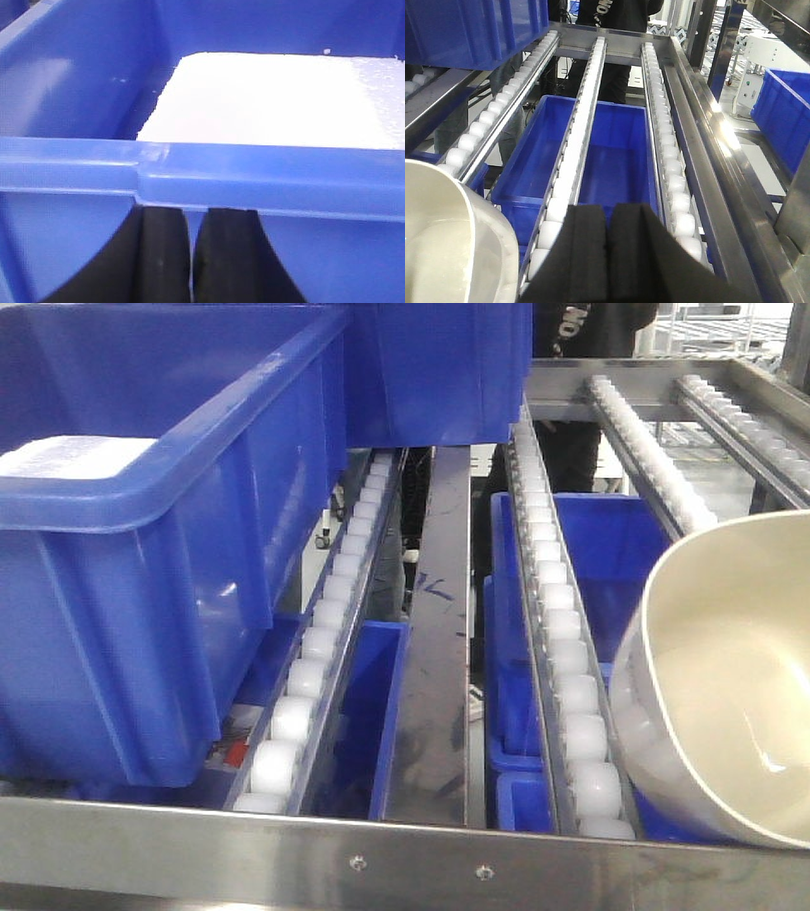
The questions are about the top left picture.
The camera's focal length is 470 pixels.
Input: In three-dimensional space, how far apart are the blue crate located at column 171, row 167 and point column 107, row 247? Roughly is fine.
Output: Approximately 0.06 m.
Input: When you look at this photo, can you tell me which of the two, the blue crate located at column 171, row 167 or point column 207, row 137, is positioned farther away from the camera that took it?
Output: Point column 207, row 137.
Input: What's the camera depth reading for the white slab located at column 316, row 99? Roughly is fine.
Output: Approximately 0.42 m.
Input: Point column 55, row 26 closer than 0.49 m to the lens? (Y/N)
Output: Y.
Input: Tell me how far it is between point column 55, row 26 and the white slab located at column 316, row 99. Roughly is fine.
Output: Approximately 0.23 m.
Input: How far does point column 107, row 247 lie from the point of view of this shot? Roughly is fine.
Output: Approximately 0.09 m.
Input: Need depth of point column 253, row 149 from the camera. Roughly is fine.
Output: Approximately 0.17 m.
Input: Let me know the depth of point column 16, row 285. Roughly is fine.
Output: Approximately 0.21 m.
